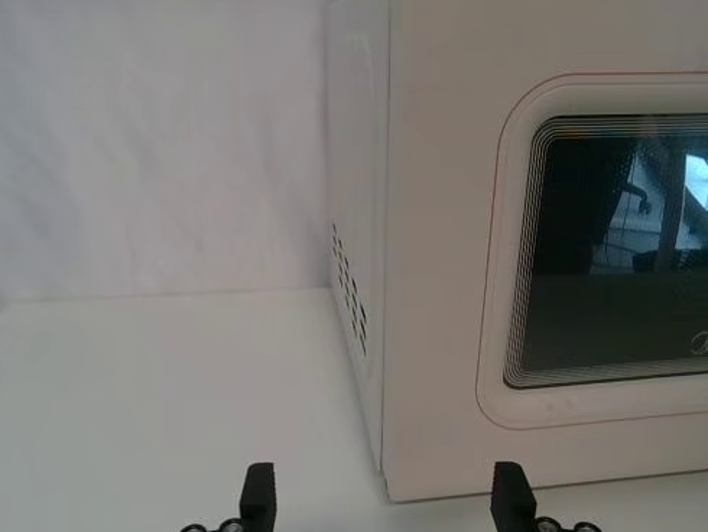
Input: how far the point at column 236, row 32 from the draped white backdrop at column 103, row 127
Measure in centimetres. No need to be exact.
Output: Around 14 centimetres.
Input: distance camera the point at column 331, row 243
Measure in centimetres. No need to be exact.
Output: Around 51 centimetres.
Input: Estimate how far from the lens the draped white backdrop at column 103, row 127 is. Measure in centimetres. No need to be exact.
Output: Around 49 centimetres.
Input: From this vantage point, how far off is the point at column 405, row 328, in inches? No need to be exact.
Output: Around 10 inches.
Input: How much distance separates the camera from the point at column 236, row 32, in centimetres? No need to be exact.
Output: Around 47 centimetres.
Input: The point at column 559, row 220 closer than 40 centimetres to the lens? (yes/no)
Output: Yes.
